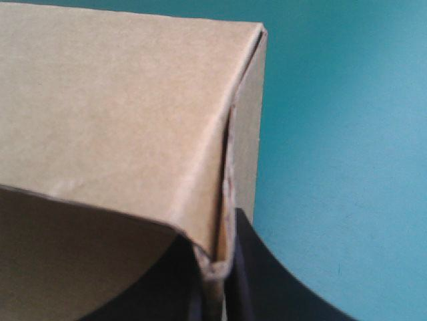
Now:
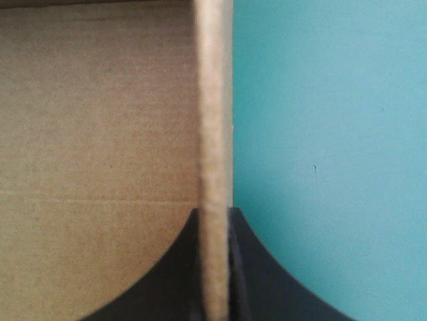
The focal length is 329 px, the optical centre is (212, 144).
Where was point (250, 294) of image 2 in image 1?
on the gripper
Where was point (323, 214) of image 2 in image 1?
out of view
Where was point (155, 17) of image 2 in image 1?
out of view
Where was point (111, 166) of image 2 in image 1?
out of view
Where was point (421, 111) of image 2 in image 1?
out of view
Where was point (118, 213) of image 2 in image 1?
out of view
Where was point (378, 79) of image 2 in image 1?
out of view
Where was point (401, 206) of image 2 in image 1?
out of view
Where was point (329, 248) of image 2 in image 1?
out of view
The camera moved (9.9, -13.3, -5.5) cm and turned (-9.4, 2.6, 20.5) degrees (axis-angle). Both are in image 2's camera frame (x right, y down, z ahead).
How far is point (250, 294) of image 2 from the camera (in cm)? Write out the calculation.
Same point in image 1: it moves with the camera, so can't triangulate
Depth by eye ≈ 6.9 cm
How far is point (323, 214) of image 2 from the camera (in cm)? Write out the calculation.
Same point in image 1: out of view, so can't triangulate
Depth by eye ≈ 31.0 cm
